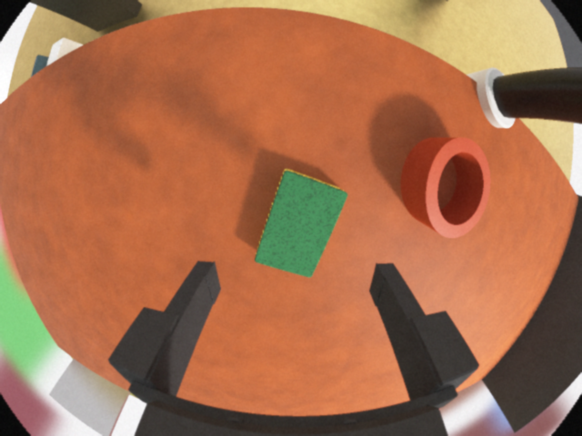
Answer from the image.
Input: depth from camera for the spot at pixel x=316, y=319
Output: ~261 millimeters
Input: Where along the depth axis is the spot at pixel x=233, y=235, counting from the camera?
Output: ~220 millimeters
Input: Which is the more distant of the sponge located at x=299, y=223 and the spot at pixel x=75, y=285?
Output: the spot at pixel x=75, y=285
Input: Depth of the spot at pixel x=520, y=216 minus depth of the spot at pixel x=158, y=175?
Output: ~33 millimeters
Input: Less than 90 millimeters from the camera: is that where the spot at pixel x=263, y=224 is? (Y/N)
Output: N
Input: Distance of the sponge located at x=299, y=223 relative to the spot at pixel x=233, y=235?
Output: ~76 millimeters
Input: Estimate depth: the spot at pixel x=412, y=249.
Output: ~234 millimeters
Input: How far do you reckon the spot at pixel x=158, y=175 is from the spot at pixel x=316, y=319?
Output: ~264 millimeters
